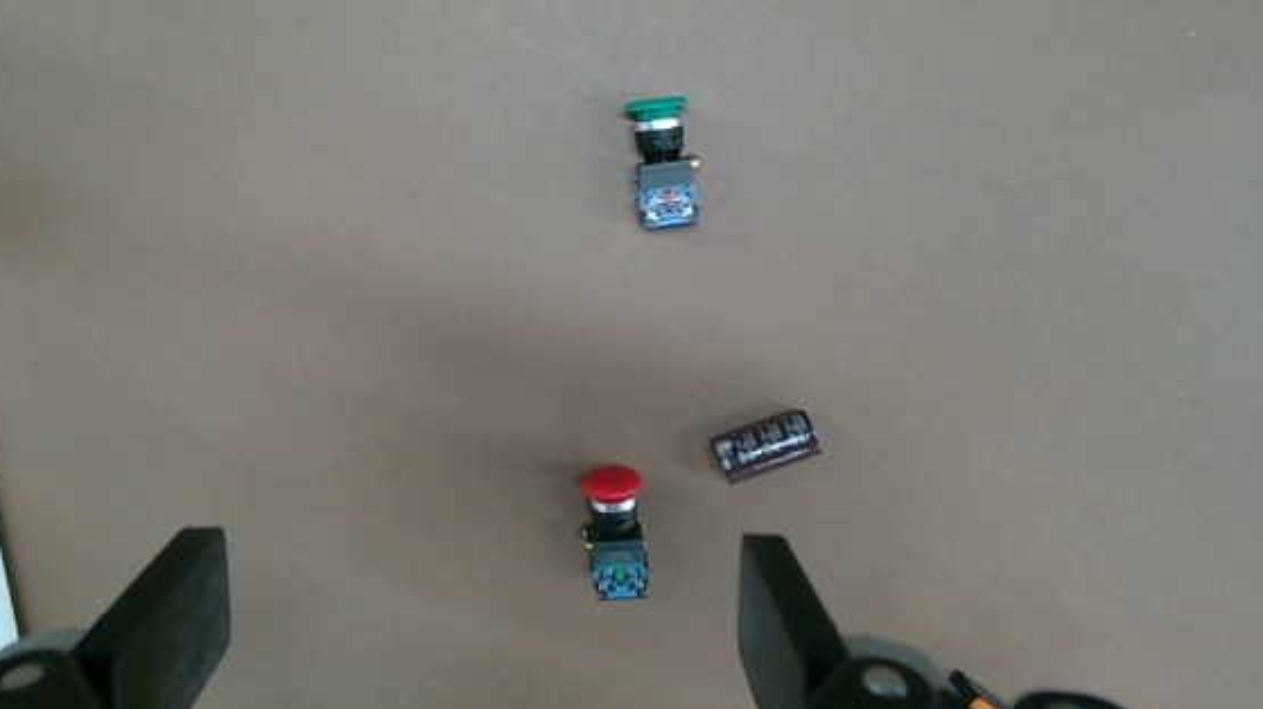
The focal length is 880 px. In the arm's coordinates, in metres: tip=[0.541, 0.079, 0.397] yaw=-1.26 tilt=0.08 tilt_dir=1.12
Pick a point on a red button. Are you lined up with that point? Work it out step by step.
Red button: at (606, 484)
Spot straight below the gripper: (563, 291)
Error right in the image ≈ 0.026 m
Error up in the image ≈ -0.120 m
Image right, in the arm's axes = (cos(yaw), sin(yaw)) = (cos(-1.26), sin(-1.26)) = (0.306, -0.952)
Image up, in the arm's axes = (-sin(yaw), cos(yaw)) = (0.952, 0.306)
Move = error right × image right + error up × image up = 0.026 × (0.306, -0.952) + (-0.120) × (0.952, 0.306) = (-0.106, -0.061) m
Target = tip + move = (0.541, 0.079) + (-0.106, -0.061) = (0.435, 0.018) m
Length of the move = √((-0.106)² + (-0.061)²) = 0.122 m
Lined up (within 0.02 m)? 0.122 ≥ 0.02, so no
